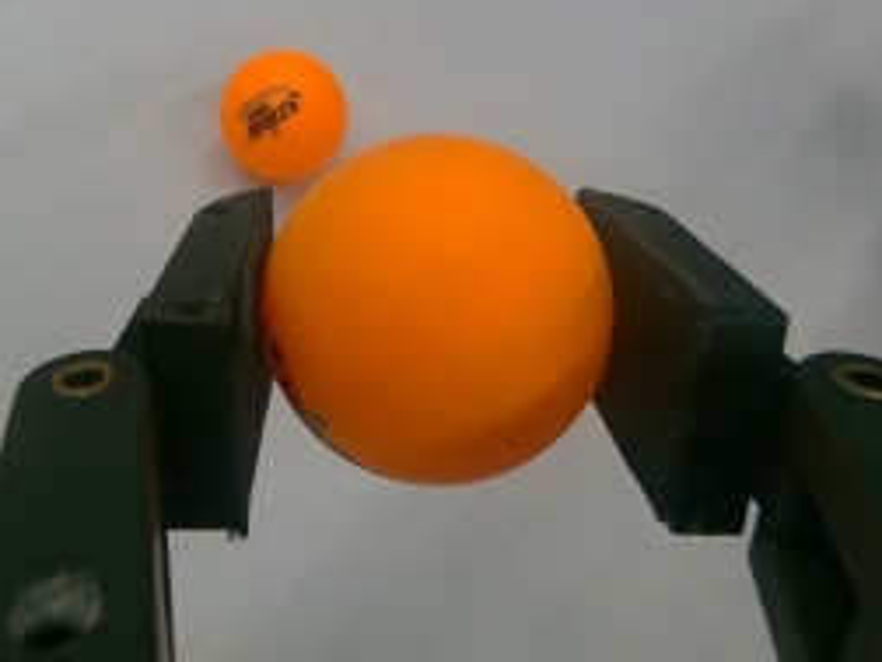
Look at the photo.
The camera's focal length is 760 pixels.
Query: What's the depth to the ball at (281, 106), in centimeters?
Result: around 22.0 centimeters
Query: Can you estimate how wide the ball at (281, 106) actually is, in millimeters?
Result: around 38 millimeters
